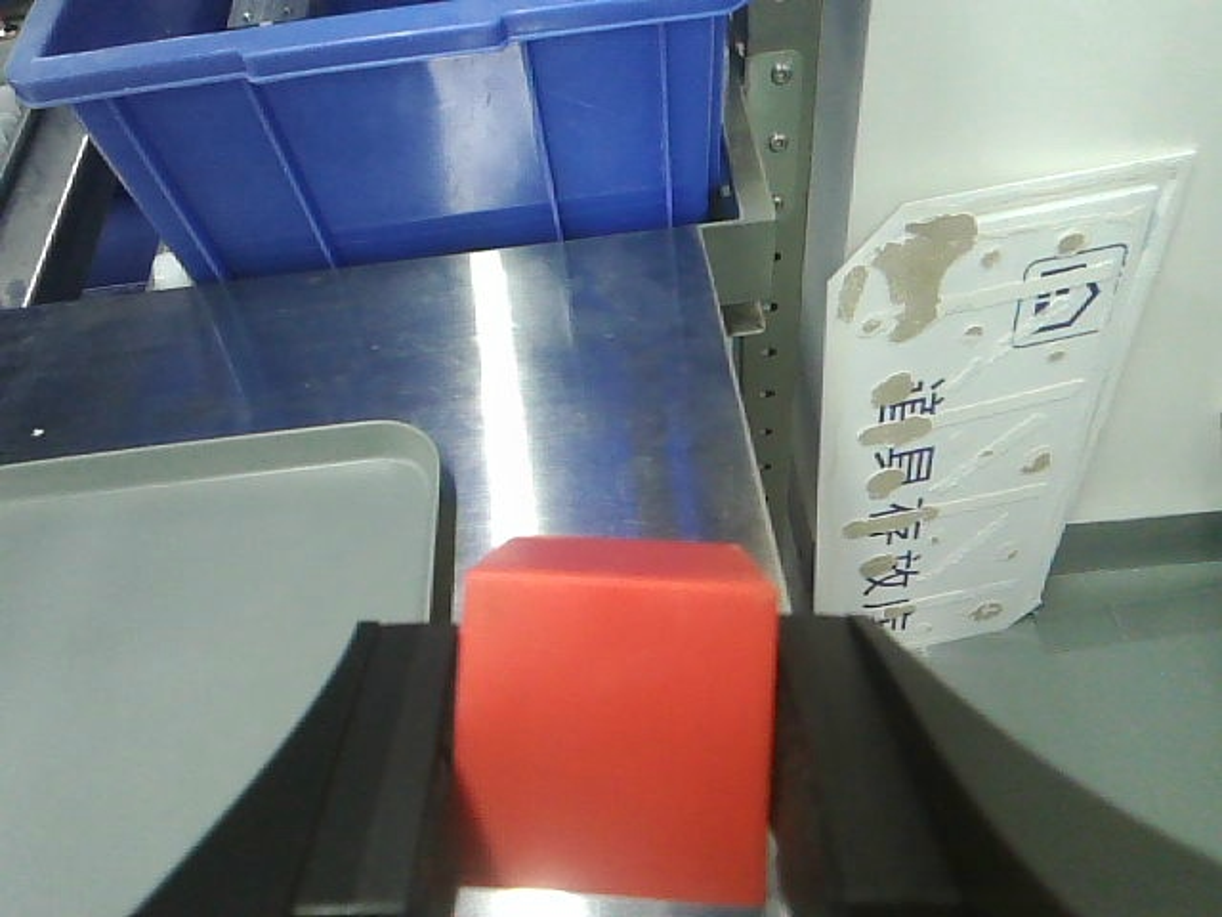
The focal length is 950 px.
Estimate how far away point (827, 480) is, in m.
0.956
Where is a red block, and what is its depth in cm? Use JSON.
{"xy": [617, 660], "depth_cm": 9.7}
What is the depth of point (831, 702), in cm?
9.7
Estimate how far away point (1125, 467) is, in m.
1.057
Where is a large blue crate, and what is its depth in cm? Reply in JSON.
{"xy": [371, 132], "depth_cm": 48.4}
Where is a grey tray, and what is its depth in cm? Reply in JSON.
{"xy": [188, 583], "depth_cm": 38.9}
